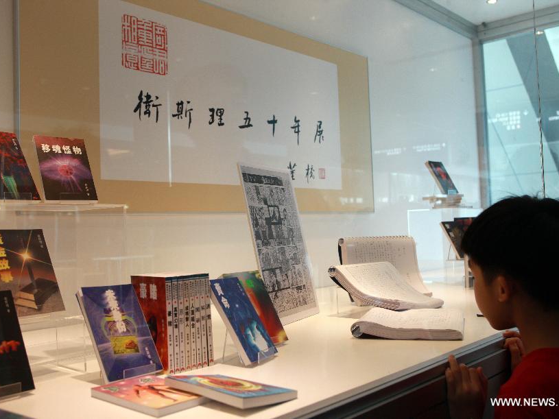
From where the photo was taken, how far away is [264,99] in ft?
9.51

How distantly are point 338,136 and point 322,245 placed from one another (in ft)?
2.20

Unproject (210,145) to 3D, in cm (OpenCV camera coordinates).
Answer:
(-32, -30, 262)

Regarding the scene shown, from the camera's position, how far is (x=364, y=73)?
3551mm

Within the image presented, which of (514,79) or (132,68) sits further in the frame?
(514,79)

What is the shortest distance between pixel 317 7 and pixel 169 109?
4.22ft

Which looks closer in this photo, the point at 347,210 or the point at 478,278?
the point at 478,278

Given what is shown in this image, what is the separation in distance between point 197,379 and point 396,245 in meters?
1.63

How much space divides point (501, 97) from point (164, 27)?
253 cm

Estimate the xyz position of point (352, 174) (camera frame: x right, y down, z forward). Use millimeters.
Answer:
(440, -211, 3416)

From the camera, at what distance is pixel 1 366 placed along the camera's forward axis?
114 centimetres

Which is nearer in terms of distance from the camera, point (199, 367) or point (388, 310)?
point (199, 367)

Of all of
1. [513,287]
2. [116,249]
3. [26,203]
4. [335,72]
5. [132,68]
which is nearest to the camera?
[513,287]

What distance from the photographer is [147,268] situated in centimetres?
234

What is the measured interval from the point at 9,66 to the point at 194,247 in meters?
1.03

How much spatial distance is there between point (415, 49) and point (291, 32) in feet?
3.91

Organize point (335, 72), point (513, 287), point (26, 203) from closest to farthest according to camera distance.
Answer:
point (513, 287), point (26, 203), point (335, 72)

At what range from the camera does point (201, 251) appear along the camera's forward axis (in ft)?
8.42

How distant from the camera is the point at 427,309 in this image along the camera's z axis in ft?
6.44

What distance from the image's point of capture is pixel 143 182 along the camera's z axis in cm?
233

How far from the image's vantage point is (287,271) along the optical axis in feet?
6.50

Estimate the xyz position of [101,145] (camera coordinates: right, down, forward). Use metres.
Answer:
(-0.69, -0.25, 2.19)

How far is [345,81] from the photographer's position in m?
3.40
